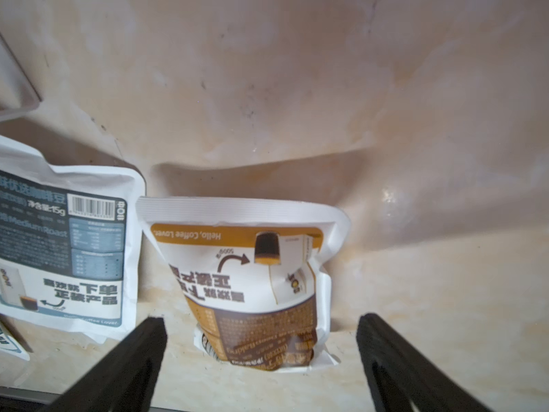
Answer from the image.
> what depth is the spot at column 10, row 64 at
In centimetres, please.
Approx. 9.9 centimetres.
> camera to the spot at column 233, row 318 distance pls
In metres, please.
Approx. 0.106 metres.
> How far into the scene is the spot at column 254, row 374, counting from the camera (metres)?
Approx. 0.203 metres.
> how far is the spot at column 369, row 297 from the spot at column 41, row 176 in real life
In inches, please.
Approx. 7.4 inches.
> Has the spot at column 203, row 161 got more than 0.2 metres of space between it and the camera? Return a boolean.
False
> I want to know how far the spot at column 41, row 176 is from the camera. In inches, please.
Approx. 4.3 inches.
